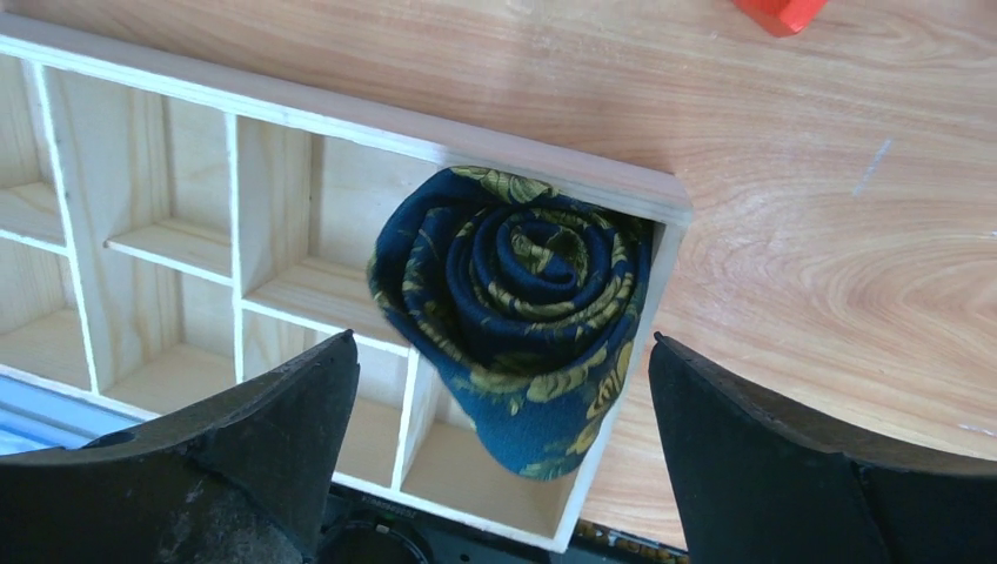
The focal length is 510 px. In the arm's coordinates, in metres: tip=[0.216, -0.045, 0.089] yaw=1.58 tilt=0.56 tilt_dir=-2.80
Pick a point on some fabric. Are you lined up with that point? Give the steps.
Fabric: pixel (510, 267)
Where the gripper would land: (504, 342)
Offset right in the image ~ -0.001 m
Offset up in the image ~ 0.019 m
Image right, in the arm's axes = (cos(yaw), sin(yaw)) = (cos(1.58), sin(1.58)) = (-0.009, 1.000)
Image up, in the arm's axes = (-sin(yaw), cos(yaw)) = (-1.000, -0.009)
Move = offset right * image right + offset up * image up = -0.001 * (-0.009, 1.000) + 0.019 * (-1.000, -0.009) = (-0.019, -0.001) m
New position = tip + move = (0.216, -0.045) + (-0.019, -0.001) = (0.197, -0.046) m
Length of the move = sqrt((-0.019)**2 + (-0.001)**2) = 0.019 m
Lined up (within 0.02 m)? 0.019 < 0.02, so yes
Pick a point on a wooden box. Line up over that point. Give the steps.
Wooden box: pixel (206, 181)
Where the gripper would land: (504, 342)
Offset right in the image ~ -0.163 m
Offset up in the image ~ 0.027 m
Image right, in the arm's axes = (cos(yaw), sin(yaw)) = (cos(1.58), sin(1.58)) = (-0.009, 1.000)
Image up, in the arm's axes = (-sin(yaw), cos(yaw)) = (-1.000, -0.009)
Move = offset right * image right + offset up * image up = -0.163 * (-0.009, 1.000) + 0.027 * (-1.000, -0.009) = (-0.026, -0.163) m
New position = tip + move = (0.216, -0.045) + (-0.026, -0.163) = (0.190, -0.208) m
Length of the move = sqrt((-0.026)**2 + (-0.163)**2) = 0.165 m
Lined up to begin with (within 0.02 m)? 0.165 >= 0.02, so no
